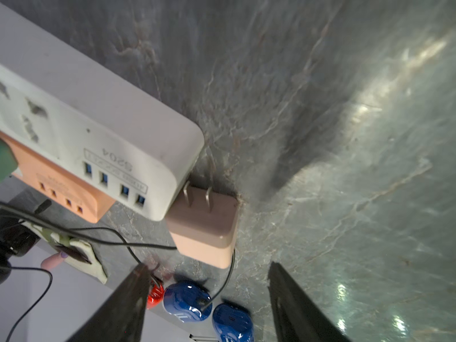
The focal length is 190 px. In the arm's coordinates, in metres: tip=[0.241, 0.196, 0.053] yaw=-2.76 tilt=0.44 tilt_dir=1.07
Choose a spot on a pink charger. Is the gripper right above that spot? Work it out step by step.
Pink charger: at (205, 228)
Going straight down, the gripper lands at: (219, 241)
Gap right in the image ≈ -0.010 m
Gap up in the image ≈ 0.004 m
Image right, in the arm's axes = (cos(yaw), sin(yaw)) = (cos(-2.76), sin(-2.76)) = (-0.928, -0.372)
Image up, in the arm's axes = (-sin(yaw), cos(yaw)) = (0.372, -0.928)
Move = gap right × image right + gap up × image up = -0.010 × (-0.928, -0.372) + 0.004 × (0.372, -0.928) = (0.011, 0.000) m
Target = tip + move = (0.241, 0.196) + (0.011, 0.000) = (0.252, 0.196) m
Distance to move = √(0.011² + 0.000²) = 0.011 m
Lined up (within 0.02 m)? 0.011 < 0.02, so yes
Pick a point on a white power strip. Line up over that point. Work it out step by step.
White power strip: at (98, 139)
Going straight down, the gripper lands at: (219, 241)
Gap right in the image ≈ -0.056 m
Gap up in the image ≈ 0.055 m
Image right, in the arm's axes = (cos(yaw), sin(yaw)) = (cos(-2.76), sin(-2.76)) = (-0.928, -0.372)
Image up, in the arm's axes = (-sin(yaw), cos(yaw)) = (0.372, -0.928)
Move = gap right × image right + gap up × image up = -0.056 × (-0.928, -0.372) + 0.055 × (0.372, -0.928) = (0.072, -0.030) m
Target = tip + move = (0.241, 0.196) + (0.072, -0.030) = (0.313, 0.166) m
Distance to move = √(0.072² + (-0.030)²) = 0.078 m
Lined up before the move (within 0.02 m)? 0.078 ≥ 0.02, so no
